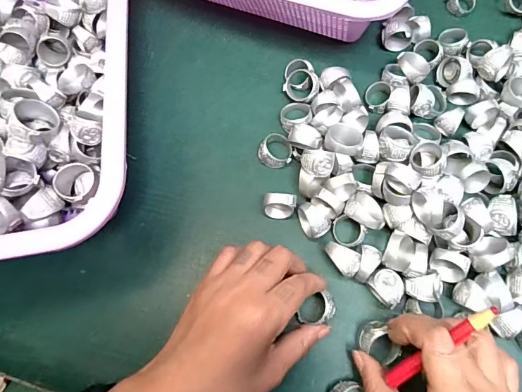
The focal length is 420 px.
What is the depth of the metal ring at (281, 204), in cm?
30.7
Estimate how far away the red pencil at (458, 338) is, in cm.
23.0
